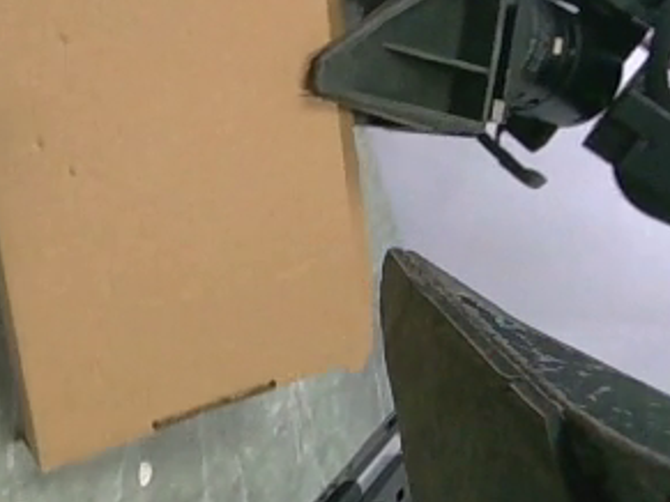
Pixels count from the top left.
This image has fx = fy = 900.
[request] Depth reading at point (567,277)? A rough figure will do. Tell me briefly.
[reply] Around 79 cm.
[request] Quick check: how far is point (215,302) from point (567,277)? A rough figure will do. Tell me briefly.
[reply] Close to 52 cm.
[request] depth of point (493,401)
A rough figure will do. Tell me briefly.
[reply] About 10 cm from the camera.
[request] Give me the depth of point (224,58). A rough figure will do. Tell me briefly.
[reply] It's 30 cm away.
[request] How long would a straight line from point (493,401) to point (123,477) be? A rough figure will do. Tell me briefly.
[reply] 30 cm
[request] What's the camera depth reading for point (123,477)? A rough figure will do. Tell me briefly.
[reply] Around 37 cm.
